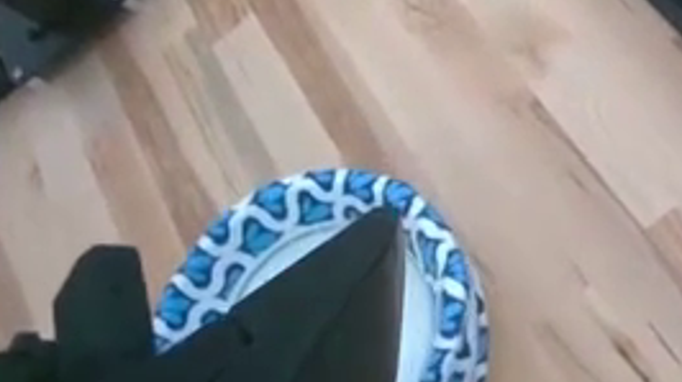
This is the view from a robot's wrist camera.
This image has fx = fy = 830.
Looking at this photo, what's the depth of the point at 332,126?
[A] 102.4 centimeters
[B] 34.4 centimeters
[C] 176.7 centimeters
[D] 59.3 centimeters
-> D
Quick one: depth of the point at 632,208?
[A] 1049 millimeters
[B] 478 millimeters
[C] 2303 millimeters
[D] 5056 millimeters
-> B
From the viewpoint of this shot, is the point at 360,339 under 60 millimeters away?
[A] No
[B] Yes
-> A
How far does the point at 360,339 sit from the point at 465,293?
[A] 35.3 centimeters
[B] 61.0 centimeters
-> A
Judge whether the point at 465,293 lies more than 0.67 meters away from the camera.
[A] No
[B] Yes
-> A
